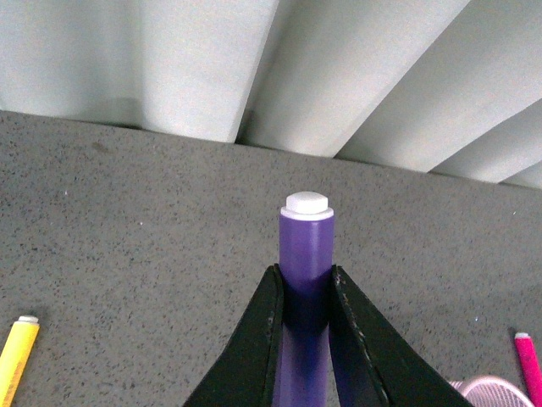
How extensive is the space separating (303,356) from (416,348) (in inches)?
11.42

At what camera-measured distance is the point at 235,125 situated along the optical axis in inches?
13.37

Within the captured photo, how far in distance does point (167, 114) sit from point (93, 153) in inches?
3.04

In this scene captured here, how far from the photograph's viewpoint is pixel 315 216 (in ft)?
0.292

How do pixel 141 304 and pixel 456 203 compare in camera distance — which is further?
pixel 456 203

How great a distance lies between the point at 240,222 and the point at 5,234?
7.49 inches

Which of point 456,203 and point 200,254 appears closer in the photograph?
point 200,254

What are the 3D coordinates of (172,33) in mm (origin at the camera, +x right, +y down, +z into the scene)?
(-72, -126, 242)

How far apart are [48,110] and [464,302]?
1.552 feet

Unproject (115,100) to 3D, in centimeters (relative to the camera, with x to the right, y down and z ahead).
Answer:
(-15.4, -10.6, 33.1)

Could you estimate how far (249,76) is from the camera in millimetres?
276

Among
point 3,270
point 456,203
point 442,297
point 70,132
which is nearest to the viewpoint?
point 3,270

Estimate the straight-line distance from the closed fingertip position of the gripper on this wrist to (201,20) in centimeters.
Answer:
20.4

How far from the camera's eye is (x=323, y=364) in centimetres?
9.6

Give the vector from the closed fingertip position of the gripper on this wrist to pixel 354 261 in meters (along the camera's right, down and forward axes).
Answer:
(0.078, 0.034, 0.252)

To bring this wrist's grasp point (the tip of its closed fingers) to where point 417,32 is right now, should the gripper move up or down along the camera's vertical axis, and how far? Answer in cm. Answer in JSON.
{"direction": "up", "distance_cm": 14.6}

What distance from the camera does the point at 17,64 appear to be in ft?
0.853

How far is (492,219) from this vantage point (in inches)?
18.08

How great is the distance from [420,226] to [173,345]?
1.007 ft

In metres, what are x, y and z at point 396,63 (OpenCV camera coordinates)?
(0.098, -0.114, 0.263)

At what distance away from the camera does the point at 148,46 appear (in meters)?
0.264

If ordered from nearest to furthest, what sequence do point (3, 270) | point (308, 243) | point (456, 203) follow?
1. point (308, 243)
2. point (3, 270)
3. point (456, 203)

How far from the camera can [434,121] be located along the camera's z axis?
1.220ft

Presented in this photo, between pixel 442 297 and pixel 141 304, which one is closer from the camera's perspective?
pixel 141 304

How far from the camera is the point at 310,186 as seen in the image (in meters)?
0.378

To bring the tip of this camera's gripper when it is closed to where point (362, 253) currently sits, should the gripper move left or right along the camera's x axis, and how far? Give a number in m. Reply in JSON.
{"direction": "right", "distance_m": 0.088}

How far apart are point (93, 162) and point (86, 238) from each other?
0.246 ft
